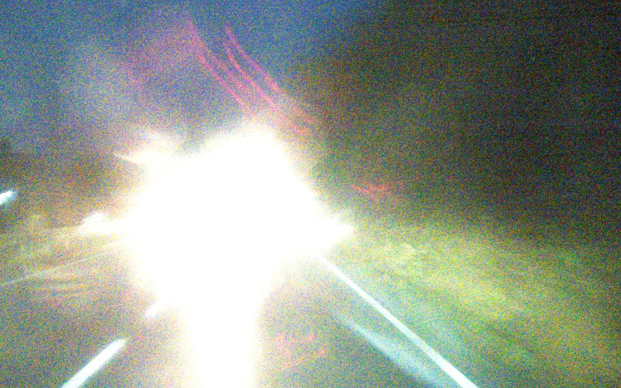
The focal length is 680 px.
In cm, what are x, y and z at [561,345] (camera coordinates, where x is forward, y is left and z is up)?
(751, -276, -159)

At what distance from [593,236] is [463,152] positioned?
12075mm

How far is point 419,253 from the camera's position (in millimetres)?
18023

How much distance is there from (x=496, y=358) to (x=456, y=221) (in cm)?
1146

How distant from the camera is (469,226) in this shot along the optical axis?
1707 centimetres

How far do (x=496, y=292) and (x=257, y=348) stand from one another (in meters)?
5.03

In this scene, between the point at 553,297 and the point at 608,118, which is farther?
the point at 608,118

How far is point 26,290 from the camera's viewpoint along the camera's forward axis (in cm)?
1192

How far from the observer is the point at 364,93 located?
98.9 feet

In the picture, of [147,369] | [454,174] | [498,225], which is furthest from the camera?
[454,174]

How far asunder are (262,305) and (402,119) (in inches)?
711

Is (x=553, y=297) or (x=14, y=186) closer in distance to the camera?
(x=553, y=297)

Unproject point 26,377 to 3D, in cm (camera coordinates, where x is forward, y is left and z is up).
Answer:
(598, 255, -157)

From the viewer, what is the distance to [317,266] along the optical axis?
1722 cm

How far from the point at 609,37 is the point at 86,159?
18.7 metres

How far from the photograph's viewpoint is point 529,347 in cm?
741

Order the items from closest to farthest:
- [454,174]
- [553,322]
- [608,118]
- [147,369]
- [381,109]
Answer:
[147,369]
[553,322]
[608,118]
[454,174]
[381,109]

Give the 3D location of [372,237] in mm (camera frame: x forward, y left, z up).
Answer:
(25007, -2295, -1512)

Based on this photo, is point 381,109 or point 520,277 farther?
point 381,109

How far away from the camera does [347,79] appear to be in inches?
1196

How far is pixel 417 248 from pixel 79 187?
12436 millimetres

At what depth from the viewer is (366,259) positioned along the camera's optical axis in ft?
64.9

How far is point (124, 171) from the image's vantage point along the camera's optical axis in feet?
106
